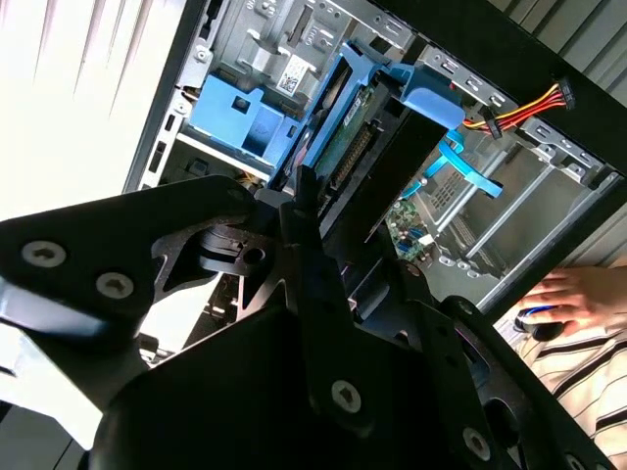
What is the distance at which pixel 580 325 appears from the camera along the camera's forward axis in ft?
1.80

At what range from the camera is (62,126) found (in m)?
0.44

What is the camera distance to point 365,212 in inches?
5.25

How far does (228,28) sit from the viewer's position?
9.69 inches

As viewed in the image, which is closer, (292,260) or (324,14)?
(292,260)

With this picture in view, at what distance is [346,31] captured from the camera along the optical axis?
0.820 feet

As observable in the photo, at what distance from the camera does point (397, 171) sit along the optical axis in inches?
4.99

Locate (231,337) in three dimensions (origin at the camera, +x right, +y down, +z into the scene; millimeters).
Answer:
(-16, 20, 75)

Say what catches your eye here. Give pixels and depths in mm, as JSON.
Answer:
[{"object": "striped sleeve", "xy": [578, 367], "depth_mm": 720}, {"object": "disk", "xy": [358, 151], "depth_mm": 134}]

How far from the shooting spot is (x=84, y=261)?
70 millimetres

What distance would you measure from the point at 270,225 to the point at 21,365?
0.07m

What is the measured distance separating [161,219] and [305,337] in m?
0.04

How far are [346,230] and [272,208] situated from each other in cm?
2.7

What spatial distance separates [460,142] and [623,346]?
20.88 inches

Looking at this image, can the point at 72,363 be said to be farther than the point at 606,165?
No

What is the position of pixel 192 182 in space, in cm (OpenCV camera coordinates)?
(-3.3, -1.4, 10.6)

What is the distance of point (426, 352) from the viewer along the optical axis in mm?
87

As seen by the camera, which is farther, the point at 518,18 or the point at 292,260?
the point at 518,18
